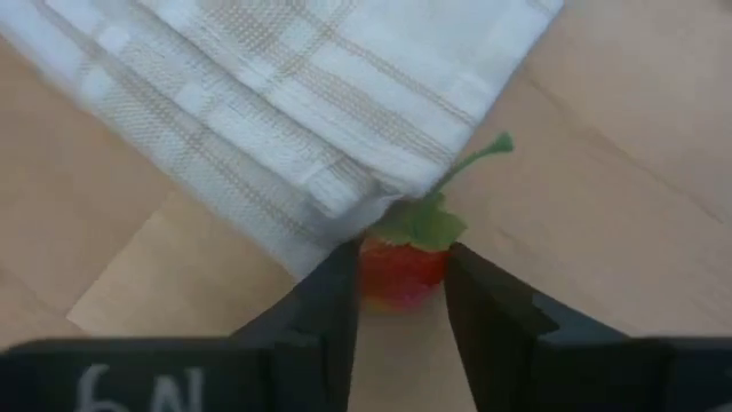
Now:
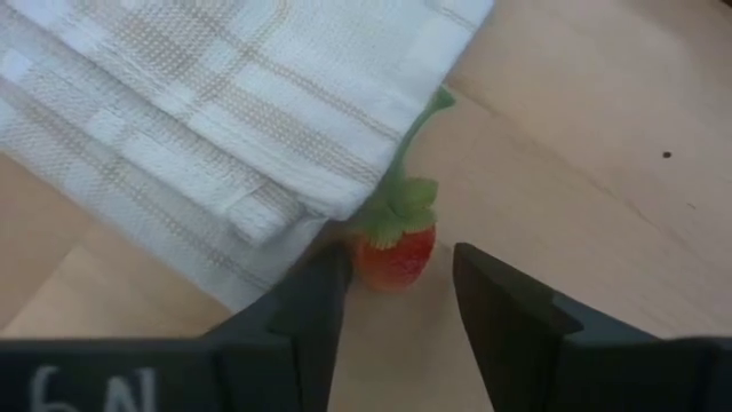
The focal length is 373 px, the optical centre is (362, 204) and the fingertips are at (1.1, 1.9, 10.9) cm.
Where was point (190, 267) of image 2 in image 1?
[265, 234]
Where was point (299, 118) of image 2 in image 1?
[375, 98]
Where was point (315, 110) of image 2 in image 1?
[390, 91]
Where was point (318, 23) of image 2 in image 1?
[397, 6]
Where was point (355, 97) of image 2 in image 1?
[430, 80]
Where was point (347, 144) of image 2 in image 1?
[421, 125]
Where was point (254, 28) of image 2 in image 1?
[333, 7]
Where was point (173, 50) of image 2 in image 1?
[256, 28]
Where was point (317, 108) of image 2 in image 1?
[393, 88]
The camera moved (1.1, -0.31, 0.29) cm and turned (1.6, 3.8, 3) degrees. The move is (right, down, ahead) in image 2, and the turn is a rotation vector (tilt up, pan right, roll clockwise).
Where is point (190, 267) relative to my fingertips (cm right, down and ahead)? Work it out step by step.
In image 1: (265, 234)
Lens distortion: small
Corrected for the turn = (265, 234) rotated by (-1.6, -3.8, -3) degrees = (240, 251)
Parallax in x = 240 − 190 = 50 px
Pixels from centre = 240 − 362 = -122 px
Depth = (focal length × move right − pixels from centre × move ahead) / parallax = (373 × 1.1 − (-122) × 0.29) / 50 = (410.3 − (-35.38)) / 50 = 445.68 / 50 = 8.9 cm
Right of the camera = (x − centre x) × depth / focal length = (190 − 362) × 8.9 / 373 = -4.1 cm
Down from the camera = (y − centre y) × depth / focal length = (267 − 204) × 8.9 / 373 = 1.5 cm
Offset = (right, down, depth) − fingertips = (-4.1, 1.5, 8.9) − (1.1, 1.9, 10.9) = (-5.2, -0.4, -2.0) cm
Between the fingers? no
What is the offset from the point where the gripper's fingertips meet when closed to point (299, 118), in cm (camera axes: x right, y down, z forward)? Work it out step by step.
In image 1: (375, 98)
Lens distortion: small
Corrected for the turn = (375, 98) rotated by (-1.6, -3.8, -3) degrees = (345, 109)
Parallax in x = 345 − 299 = 46 px
Pixels from centre = 345 − 362 = -17 px
Depth = (focal length × move right − pixels from centre × move ahead) / parallax = (373 × 1.1 − (-17) × 0.29) / 46 = (410.3 − (-4.93)) / 46 = 415.23 / 46 = 9.0 cm
Right of the camera = (x − centre x) × depth / focal length = (299 − 362) × 9.0 / 373 = -1.5 cm
Down from the camera = (y − centre y) × depth / focal length = (118 − 204) × 9.0 / 373 = -2.1 cm
Offset = (right, down, depth) − fingertips = (-1.5, -2.1, 9.0) − (1.1, 1.9, 10.9) = (-2.6, -4.0, -1.9) cm
Between the fingers? no
